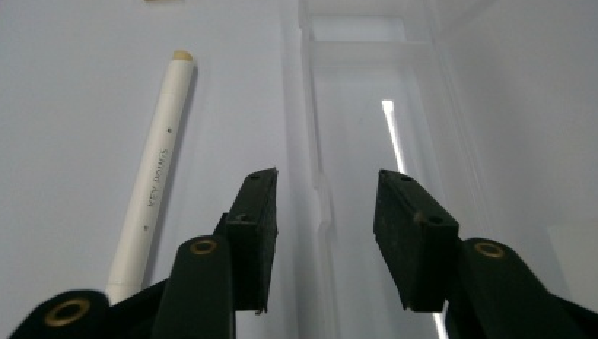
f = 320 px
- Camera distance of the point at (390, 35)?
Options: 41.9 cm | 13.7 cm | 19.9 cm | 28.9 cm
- 19.9 cm
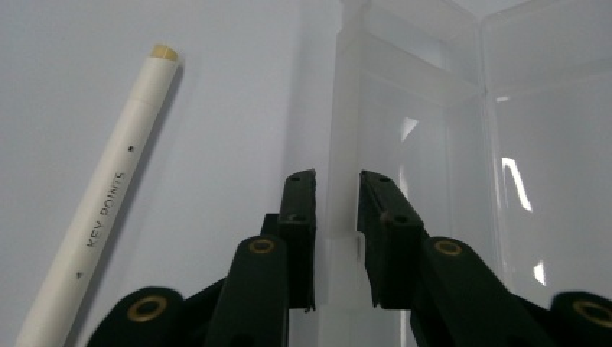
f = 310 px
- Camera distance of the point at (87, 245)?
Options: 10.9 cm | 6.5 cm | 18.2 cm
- 10.9 cm
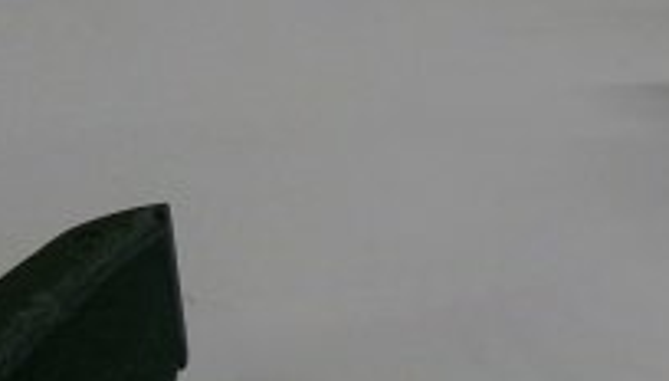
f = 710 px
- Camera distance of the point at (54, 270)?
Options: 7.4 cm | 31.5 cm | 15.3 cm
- 7.4 cm
